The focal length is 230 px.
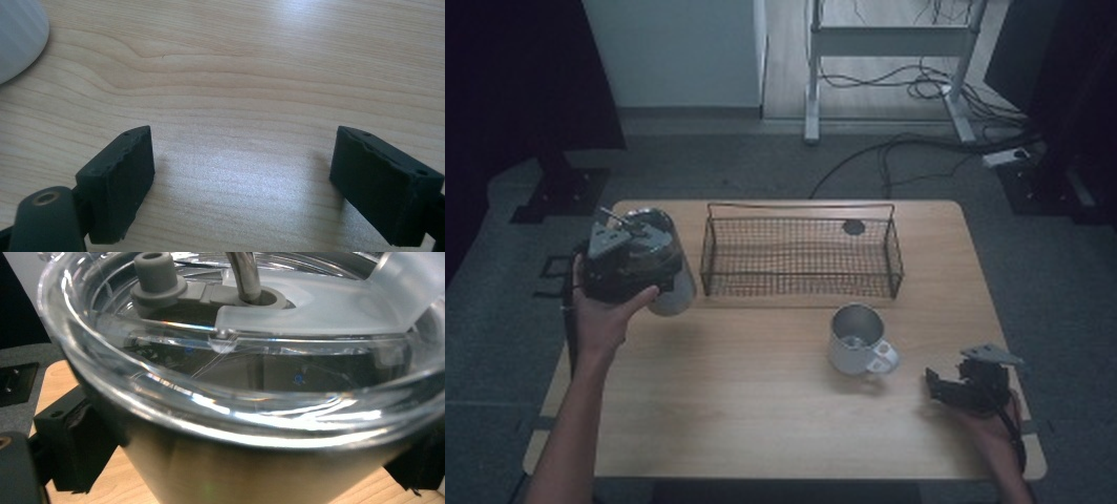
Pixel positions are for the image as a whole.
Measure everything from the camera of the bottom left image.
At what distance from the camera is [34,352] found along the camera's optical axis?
1349 mm

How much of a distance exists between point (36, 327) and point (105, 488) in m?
1.105

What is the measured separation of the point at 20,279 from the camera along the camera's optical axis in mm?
854

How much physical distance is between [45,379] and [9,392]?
103.5cm

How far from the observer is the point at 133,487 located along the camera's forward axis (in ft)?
0.898

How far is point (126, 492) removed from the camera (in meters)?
0.270

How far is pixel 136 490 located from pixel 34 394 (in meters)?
1.194

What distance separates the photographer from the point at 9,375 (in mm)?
1174

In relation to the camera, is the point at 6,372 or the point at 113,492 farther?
the point at 6,372

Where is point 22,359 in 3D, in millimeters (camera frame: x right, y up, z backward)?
(-1151, 107, -1300)

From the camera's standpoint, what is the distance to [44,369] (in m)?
1.254

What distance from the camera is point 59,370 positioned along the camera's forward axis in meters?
0.402

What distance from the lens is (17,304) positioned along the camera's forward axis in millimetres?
937

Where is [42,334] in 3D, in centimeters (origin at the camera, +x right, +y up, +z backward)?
(-85.4, 20.8, -107.0)

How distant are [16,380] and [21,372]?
63 millimetres
